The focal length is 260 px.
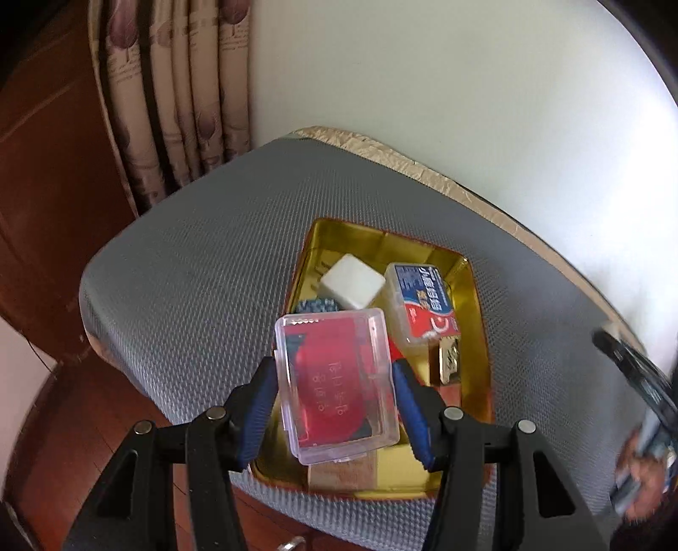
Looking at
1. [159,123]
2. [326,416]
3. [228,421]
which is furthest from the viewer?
[159,123]

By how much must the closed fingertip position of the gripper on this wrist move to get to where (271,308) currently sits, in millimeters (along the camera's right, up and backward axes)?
(-57, 19, -105)

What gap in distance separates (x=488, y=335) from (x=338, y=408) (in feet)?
0.768

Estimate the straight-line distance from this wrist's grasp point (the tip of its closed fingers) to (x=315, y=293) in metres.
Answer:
0.120

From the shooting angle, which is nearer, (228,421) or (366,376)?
(228,421)

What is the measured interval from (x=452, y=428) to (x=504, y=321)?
10.65 inches

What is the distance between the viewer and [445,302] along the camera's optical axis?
0.227 meters

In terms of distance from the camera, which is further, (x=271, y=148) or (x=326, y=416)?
(x=271, y=148)

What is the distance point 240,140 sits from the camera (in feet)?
2.105

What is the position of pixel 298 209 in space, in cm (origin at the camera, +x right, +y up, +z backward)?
(-4.6, 10.6, -32.5)

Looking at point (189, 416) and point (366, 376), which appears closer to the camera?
point (366, 376)

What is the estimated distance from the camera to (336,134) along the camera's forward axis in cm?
48.0

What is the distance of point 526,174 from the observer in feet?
1.183

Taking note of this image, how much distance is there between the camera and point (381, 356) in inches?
4.29

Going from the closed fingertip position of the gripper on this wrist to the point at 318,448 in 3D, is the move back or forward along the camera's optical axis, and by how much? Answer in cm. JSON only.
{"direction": "back", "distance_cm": 3.8}

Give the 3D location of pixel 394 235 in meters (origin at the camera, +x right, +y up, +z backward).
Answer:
(0.060, 0.055, -0.248)

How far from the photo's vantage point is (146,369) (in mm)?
183

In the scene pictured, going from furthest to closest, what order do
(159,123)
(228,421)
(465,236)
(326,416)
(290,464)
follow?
(159,123)
(465,236)
(290,464)
(326,416)
(228,421)

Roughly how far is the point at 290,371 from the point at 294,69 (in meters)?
0.671

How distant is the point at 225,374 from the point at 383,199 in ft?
1.037

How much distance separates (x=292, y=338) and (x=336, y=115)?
22.92 inches

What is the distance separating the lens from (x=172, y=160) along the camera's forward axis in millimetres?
518

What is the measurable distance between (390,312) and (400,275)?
0.036 m

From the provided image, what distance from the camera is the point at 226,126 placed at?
0.582 metres

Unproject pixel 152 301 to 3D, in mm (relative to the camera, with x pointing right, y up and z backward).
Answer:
(-188, -10, -220)

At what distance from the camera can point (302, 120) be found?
1.814ft

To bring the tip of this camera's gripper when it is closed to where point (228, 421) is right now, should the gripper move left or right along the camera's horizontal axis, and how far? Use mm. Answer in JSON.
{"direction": "left", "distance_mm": 32}
